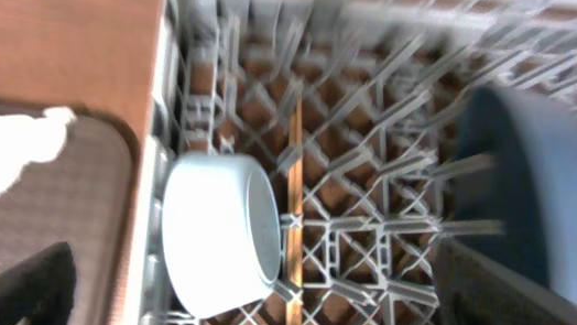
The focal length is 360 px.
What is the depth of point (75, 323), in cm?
30.6
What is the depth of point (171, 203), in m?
0.22
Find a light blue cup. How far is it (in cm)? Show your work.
Position in the image: (217, 236)
Endpoints: (215, 156), (226, 311)
Apparent size = √((226 − 215)² + (311 − 156)²) = 155 px
Real size ≈ 10.2 cm
Distance from the camera = focal length × real size / apparent size = 360 × 10.2 / 155 = 23.7 cm
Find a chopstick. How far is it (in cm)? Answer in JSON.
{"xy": [293, 208], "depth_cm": 32.0}
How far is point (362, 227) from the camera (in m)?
0.34
